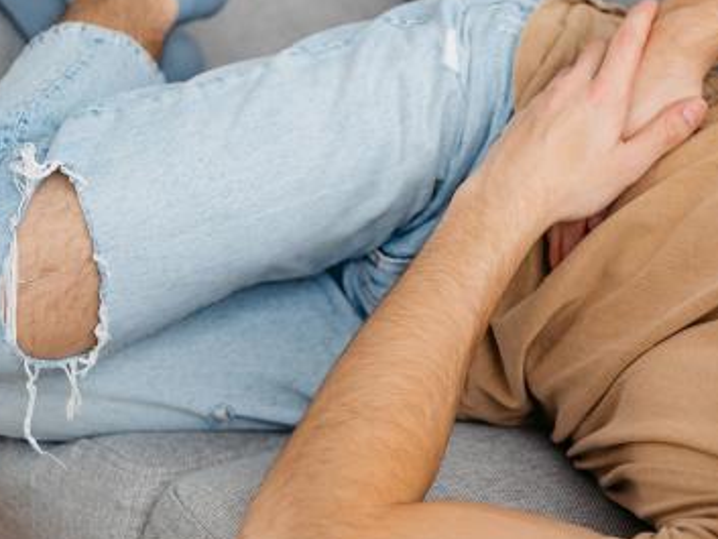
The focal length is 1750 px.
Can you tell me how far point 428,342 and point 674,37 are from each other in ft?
1.21

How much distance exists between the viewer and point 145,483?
135 cm

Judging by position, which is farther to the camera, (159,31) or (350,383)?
(159,31)

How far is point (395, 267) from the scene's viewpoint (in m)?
1.48

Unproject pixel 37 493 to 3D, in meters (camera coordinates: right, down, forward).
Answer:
(-0.25, 0.18, 1.43)

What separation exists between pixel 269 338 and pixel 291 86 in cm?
21

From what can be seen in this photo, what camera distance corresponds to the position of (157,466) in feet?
4.49

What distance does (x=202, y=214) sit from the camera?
1.35 metres

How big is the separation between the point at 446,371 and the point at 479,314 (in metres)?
0.06

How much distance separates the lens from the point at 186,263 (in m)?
1.36

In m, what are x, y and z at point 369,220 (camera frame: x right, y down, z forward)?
(0.01, -0.04, 1.41)

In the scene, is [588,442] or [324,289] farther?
[324,289]

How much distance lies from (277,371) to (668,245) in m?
0.36

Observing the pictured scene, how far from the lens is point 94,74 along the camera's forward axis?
4.96 ft

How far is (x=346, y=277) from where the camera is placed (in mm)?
1515

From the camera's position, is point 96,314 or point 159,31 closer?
point 96,314

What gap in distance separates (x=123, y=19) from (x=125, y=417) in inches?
15.9

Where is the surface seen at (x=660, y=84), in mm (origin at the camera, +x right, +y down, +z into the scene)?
(238, -147, 1375)

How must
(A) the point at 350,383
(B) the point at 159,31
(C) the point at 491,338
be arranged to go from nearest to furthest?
1. (A) the point at 350,383
2. (C) the point at 491,338
3. (B) the point at 159,31

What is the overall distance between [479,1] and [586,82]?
0.19 m

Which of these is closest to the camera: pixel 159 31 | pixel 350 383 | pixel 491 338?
pixel 350 383

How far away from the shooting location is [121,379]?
142 cm

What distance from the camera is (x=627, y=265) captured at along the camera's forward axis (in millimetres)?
1290
